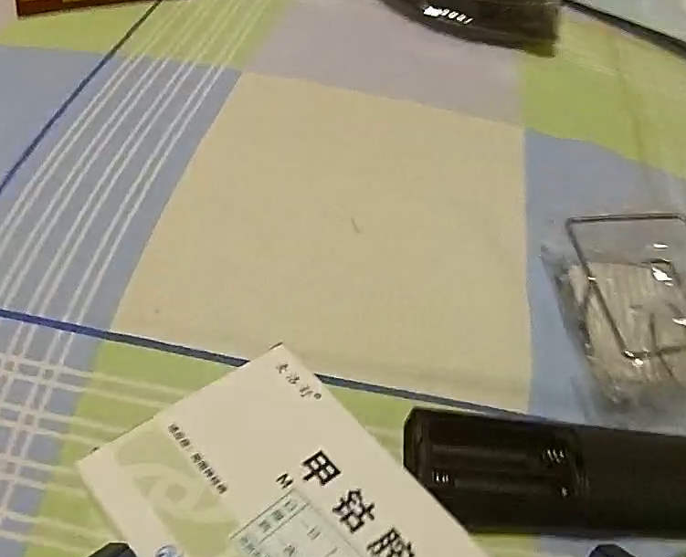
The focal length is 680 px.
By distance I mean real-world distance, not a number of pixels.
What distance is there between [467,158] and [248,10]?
167 millimetres

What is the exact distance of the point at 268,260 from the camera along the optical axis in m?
0.249

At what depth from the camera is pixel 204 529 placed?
15.3 cm

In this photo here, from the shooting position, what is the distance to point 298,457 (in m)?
0.171

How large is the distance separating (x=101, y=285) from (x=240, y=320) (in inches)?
2.04

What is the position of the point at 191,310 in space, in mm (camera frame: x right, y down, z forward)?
(-52, 10, 229)

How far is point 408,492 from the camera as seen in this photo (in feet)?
0.552

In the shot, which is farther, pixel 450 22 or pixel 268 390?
pixel 450 22

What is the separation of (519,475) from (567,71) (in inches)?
11.32

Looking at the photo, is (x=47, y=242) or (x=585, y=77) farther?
(x=585, y=77)

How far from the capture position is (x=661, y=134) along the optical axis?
36.7 centimetres

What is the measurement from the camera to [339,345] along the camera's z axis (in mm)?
228

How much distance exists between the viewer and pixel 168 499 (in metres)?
0.157

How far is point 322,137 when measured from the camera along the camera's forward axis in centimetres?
30.4

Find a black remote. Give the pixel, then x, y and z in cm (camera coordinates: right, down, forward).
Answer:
[600, 483], at (8.0, 6.2, 19.3)

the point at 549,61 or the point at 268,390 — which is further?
the point at 549,61

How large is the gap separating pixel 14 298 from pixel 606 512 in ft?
0.689

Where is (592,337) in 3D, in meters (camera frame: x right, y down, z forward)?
(0.089, 0.019, 0.232)
